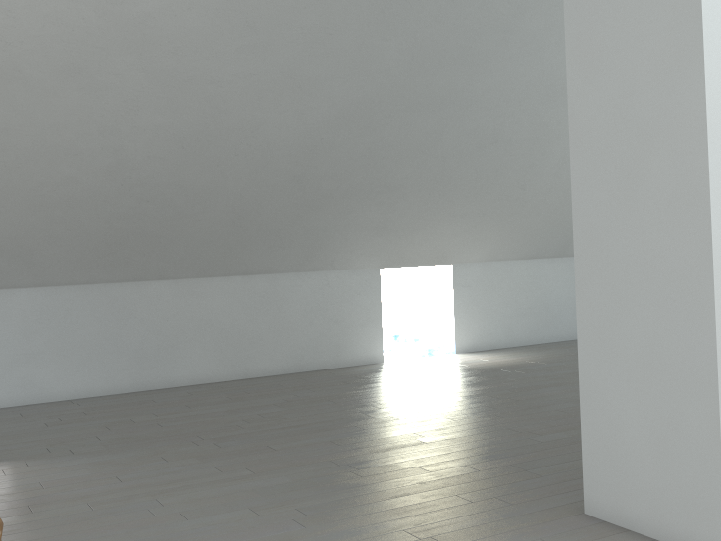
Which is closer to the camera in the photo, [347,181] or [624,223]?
[624,223]

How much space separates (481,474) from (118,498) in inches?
69.9

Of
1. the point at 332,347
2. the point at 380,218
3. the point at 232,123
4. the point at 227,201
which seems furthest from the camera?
the point at 332,347

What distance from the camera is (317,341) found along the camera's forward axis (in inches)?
317

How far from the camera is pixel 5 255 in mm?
6373

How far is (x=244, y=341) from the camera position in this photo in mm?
7693

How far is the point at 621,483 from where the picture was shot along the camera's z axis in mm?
3568

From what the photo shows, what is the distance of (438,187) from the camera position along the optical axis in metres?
7.52

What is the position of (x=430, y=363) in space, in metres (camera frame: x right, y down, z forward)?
(0.65, 0.87, 8.24)

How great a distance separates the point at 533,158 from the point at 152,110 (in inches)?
138

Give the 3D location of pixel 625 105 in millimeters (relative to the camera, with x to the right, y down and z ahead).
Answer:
(1049, -655, 3418)

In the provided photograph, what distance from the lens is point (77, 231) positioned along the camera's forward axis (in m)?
6.42

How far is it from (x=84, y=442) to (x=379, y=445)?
1.85 m

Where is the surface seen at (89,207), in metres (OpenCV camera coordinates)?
(-1.95, -0.46, 6.23)

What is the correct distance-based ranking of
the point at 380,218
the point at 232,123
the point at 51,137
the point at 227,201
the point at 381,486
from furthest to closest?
the point at 380,218
the point at 227,201
the point at 232,123
the point at 51,137
the point at 381,486

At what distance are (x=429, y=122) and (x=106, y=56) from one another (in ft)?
8.51

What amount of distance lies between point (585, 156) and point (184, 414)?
3.71 metres

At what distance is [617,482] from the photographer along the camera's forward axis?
3.59 meters

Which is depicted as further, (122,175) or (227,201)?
(227,201)

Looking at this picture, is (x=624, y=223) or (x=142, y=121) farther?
(x=142, y=121)

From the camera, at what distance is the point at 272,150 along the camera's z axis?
6.37 m

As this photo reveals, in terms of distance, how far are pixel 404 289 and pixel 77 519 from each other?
1817 cm

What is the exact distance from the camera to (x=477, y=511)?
3849 millimetres
